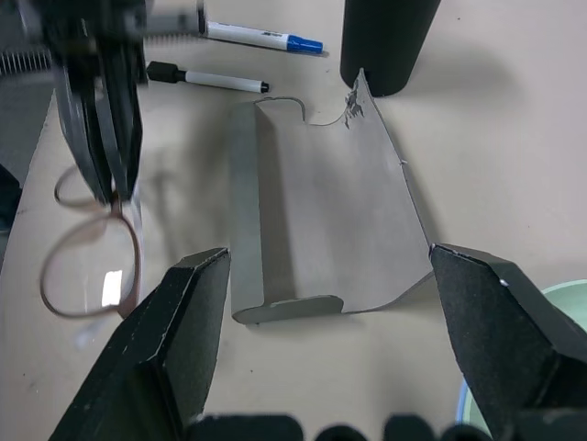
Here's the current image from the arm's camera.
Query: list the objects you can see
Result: Two markers, a pair of glasses held in another gripper, a torn grey cardboard piece, a dark cylindrical container and part of a pale green round item.
Query: How far into the scene is the black-capped marker near [206, 79], counting from the camera?
Result: 0.289 meters
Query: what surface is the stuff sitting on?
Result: A light beige tabletop.
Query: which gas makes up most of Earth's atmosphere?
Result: Nitrogen.
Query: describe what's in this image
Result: A wrist camera looks past its dark gripper fingers at a torn, folded grey piece of card on a table, while another gripper holds a pair of glasses at the left.
